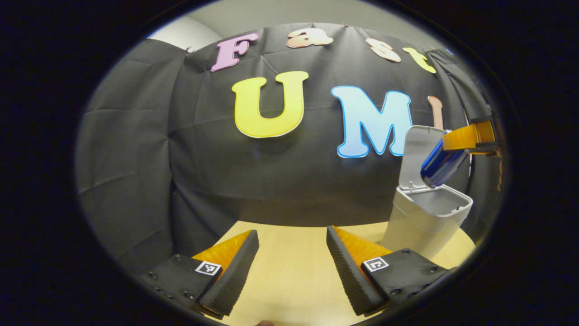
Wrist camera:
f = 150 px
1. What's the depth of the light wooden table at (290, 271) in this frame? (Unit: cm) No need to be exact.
35 cm
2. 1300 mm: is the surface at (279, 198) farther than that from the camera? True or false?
false
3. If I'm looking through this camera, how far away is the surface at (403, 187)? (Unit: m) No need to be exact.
0.33 m
